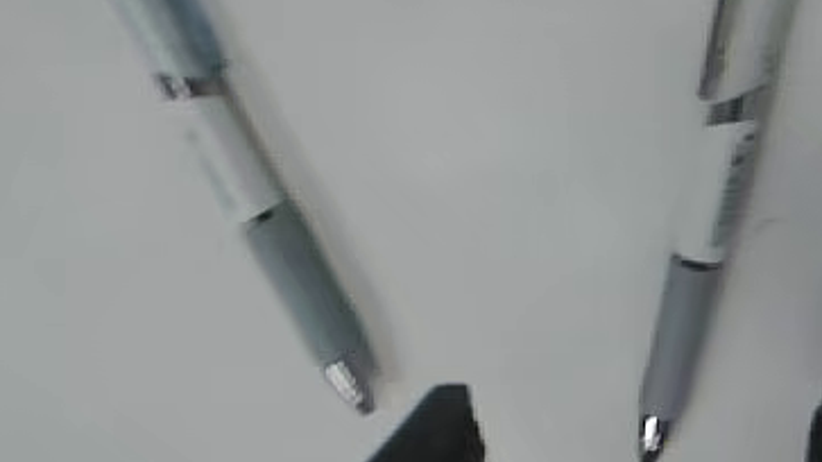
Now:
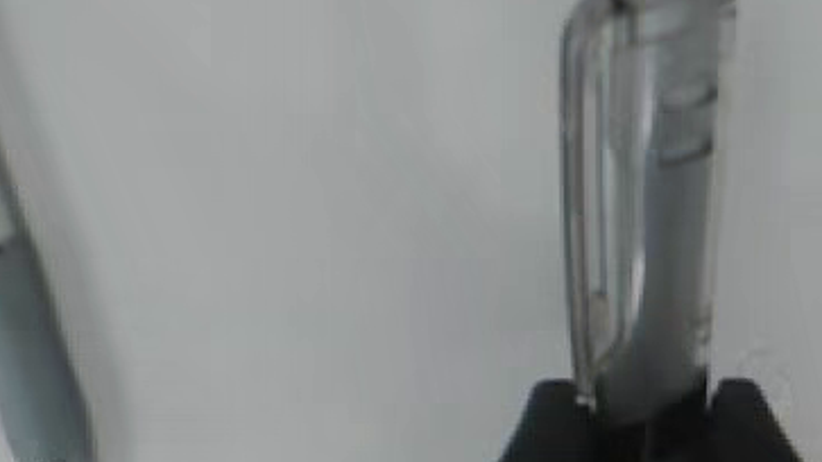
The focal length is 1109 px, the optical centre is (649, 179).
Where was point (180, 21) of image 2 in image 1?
[348, 22]
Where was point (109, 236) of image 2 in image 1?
[343, 189]
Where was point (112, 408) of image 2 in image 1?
[375, 315]
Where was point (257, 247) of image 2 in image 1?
[440, 174]
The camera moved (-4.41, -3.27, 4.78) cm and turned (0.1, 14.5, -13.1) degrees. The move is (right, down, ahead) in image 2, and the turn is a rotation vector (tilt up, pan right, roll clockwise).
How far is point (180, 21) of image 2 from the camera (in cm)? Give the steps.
In image 1: (348, 22)
Lens distortion: small
With the camera's turn undone = (348, 22) rotated by (-0.1, -14.5, 13.1) degrees = (70, -98)
Parallax in y = -98 - 21 = -119 px
Pixels from centre = -98 - 179 = -277 px
Depth = (focal length × move down - pixels from centre × move ahead) / parallax = (1109 × (-3.27) - (-277) × 4.78) / (-119) = (-3626.43 - (-1324.06)) / (-119) = -2302.37 / (-119) = 19.3 cm
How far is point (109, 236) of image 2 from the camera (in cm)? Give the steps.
In image 1: (343, 189)
Lens distortion: small
With the camera's turn undone = (343, 189) rotated by (-0.1, -14.5, 13.1) degrees = (20, 80)
Parallax in y = 80 - 236 = -156 px
Pixels from centre = 80 - 179 = -99 px
Depth = (focal length × move down - pixels from centre × move ahead) / parallax = (1109 × (-3.27) - (-99) × 4.78) / (-156) = (-3626.43 - (-473.22)) / (-156) = -3153.21 / (-156) = 20.2 cm
